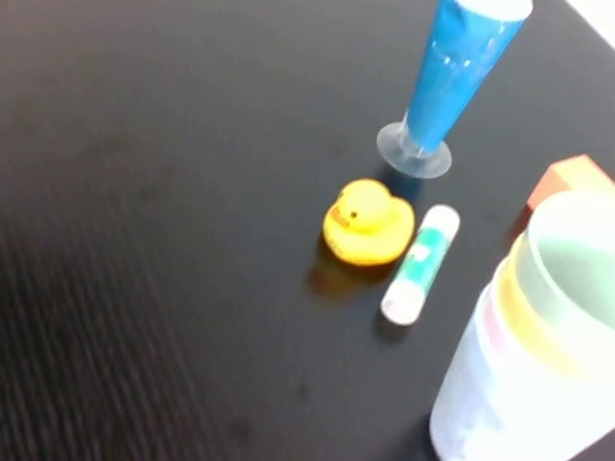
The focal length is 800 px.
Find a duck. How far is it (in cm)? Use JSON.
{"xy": [368, 225], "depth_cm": 42.5}
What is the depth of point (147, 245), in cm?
39.8
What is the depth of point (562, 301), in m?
0.263
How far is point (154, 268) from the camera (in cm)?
39.0
